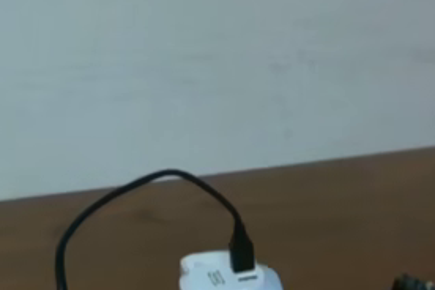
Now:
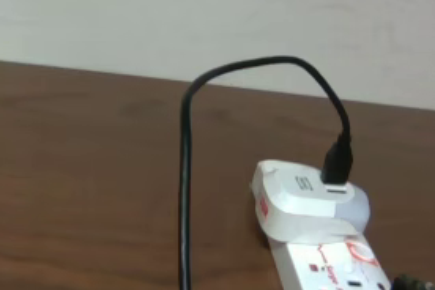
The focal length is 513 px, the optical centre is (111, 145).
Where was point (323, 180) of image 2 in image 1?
[234, 269]
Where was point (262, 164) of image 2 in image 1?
[184, 261]
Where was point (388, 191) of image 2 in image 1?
[310, 254]
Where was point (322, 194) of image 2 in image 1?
[234, 285]
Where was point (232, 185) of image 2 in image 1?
[163, 287]
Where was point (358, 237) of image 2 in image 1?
out of view
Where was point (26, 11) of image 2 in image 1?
out of view
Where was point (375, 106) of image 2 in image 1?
[288, 168]
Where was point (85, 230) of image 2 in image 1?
out of view
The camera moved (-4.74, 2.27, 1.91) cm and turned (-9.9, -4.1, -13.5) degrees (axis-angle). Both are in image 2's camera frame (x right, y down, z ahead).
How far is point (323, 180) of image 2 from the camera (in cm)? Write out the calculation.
Match in image 1: (234, 269)
Lens distortion: small
With the camera's turn undone = (234, 269) rotated by (9.9, 4.1, 13.5) degrees = (247, 209)
Parallax in x = 247 - 323 = -76 px
Pixels from centre = 247 - 111 = 136 px
Depth = (focal length * move right - pixels from centre * move ahead) / parallax = (513 * (-4.74) - 136 * 1.91) / (-76) = (-2431.62 - 259.76) / (-76) = -2691.38 / (-76) = 35.4 cm
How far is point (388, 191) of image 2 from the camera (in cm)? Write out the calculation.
Match in image 1: (310, 254)
Lens distortion: small
With the camera's turn undone = (310, 254) rotated by (9.9, 4.1, 13.5) degrees = (326, 214)
Parallax in x = 326 - 388 = -62 px
Pixels from centre = 326 - 111 = 215 px
Depth = (focal length * move right - pixels from centre * move ahead) / parallax = (513 * (-4.74) - 215 * 1.91) / (-62) = (-2431.62 - 410.65) / (-62) = -2842.27 / (-62) = 45.8 cm
